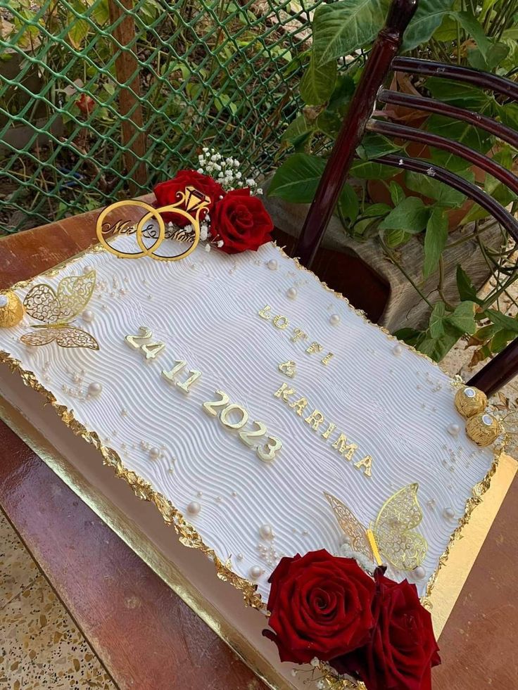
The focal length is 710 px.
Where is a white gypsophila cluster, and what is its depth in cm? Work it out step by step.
Location: (224, 171)
Edges: (198, 155), (261, 193)
Size in pixels = sqrt((261 - 198)^2 + (193 - 155)^2) = 74 px
Physical size: about 8.2 cm
Distance = focal length * physical size / size in pixels = 710 * 8.2 / 74 = 78.7 cm
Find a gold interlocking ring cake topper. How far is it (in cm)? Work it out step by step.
Location: (141, 231)
Edges: (98, 240), (207, 207)
Size in pixels = sqrt((207 - 98)^2 + (240 - 207)^2) = 114 px
Physical size: about 11.0 cm
Distance = focal length * physical size / size in pixels = 710 * 11.0 / 114 = 68.5 cm
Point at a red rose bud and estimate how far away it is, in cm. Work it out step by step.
Location: (319, 607)
Edges: (281, 660), (352, 560)
Size in pixels = sqrt((352 - 281)^2 + (660 - 560)^2) = 123 px
Physical size: about 8.7 cm
Distance = focal length * physical size / size in pixels = 710 * 8.7 / 123 = 50.2 cm
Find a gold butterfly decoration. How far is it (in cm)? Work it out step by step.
Location: (387, 529)
Edges: (333, 511), (426, 541)
Size in pixels = sqrt((426 - 333)^2 + (541 - 511)^2) = 98 px
Physical size: about 7.9 cm
Distance = focal length * physical size / size in pixels = 710 * 7.9 / 98 = 57.2 cm
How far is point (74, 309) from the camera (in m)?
0.621
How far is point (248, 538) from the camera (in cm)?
54.5
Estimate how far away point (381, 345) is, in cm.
69.6
